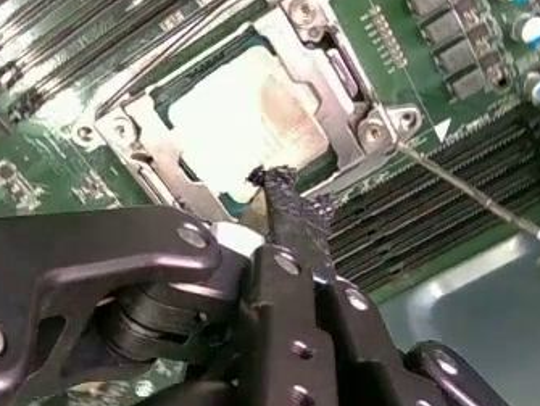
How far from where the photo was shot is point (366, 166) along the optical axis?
0.744ft

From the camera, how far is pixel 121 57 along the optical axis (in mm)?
205

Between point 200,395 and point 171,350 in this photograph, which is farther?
point 171,350

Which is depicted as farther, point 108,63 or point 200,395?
point 108,63

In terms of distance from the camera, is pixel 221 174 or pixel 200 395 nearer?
pixel 200 395

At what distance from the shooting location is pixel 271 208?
15.3 centimetres

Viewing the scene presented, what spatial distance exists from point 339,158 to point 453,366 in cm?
11.3

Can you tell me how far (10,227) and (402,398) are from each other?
61 millimetres

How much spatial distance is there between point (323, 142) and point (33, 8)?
0.326 ft

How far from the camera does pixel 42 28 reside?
0.649 feet

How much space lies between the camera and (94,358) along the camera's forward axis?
0.332 feet

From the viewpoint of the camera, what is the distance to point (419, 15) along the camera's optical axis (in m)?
0.205

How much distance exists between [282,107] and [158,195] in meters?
0.052

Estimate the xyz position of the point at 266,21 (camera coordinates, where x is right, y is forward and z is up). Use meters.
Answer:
(-0.001, 0.198, 0.054)

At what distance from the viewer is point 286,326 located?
9.6 cm

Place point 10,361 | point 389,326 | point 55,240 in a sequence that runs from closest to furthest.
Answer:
point 10,361 → point 55,240 → point 389,326

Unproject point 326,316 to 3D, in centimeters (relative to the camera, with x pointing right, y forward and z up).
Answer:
(1.1, 12.0, -2.1)

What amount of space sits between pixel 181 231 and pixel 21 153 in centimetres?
12.9

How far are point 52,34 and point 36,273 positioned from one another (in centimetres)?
13.5

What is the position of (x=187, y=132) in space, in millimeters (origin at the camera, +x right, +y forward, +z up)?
(-27, 211, 23)

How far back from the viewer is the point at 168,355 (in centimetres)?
10.7

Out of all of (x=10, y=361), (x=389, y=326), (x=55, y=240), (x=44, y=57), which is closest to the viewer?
(x=10, y=361)

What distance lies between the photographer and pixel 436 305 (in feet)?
0.800
